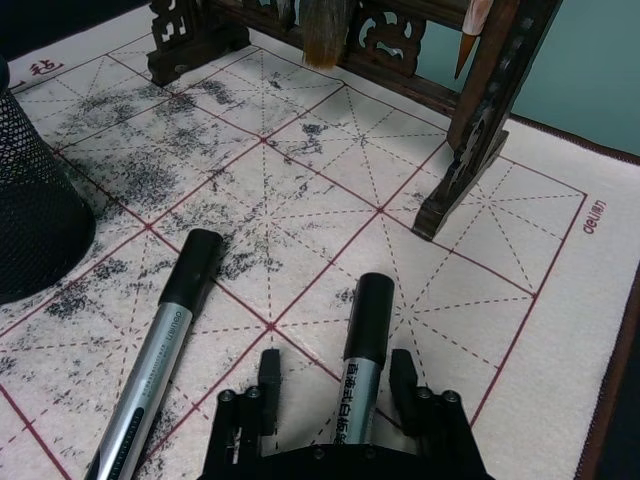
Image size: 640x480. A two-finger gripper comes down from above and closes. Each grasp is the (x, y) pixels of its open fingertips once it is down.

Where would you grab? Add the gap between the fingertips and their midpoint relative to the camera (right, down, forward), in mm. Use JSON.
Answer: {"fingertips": [[320, 345], [408, 363]], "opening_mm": 42, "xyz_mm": [22, 54, 187]}

